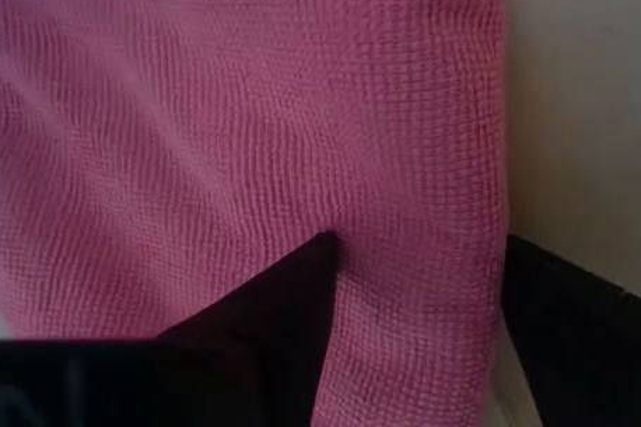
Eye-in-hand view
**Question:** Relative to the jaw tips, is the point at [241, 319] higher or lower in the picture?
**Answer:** Lower.

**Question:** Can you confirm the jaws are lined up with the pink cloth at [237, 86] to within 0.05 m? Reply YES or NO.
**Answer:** NO.

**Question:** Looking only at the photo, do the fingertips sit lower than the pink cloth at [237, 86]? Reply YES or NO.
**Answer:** YES.

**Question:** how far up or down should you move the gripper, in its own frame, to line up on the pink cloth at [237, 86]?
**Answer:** Up by 3.8 cm.

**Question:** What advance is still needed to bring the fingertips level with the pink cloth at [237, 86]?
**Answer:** About 2.1 cm.

